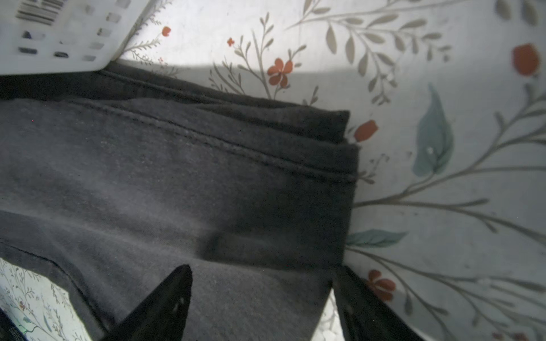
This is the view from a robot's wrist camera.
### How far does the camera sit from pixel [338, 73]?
3.4 inches.

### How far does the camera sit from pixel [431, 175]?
3.1 inches.

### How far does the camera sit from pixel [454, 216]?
3.1 inches.

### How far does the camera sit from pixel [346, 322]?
3.4 inches.

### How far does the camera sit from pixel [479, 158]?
2.9 inches.

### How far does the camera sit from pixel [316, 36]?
3.5 inches.

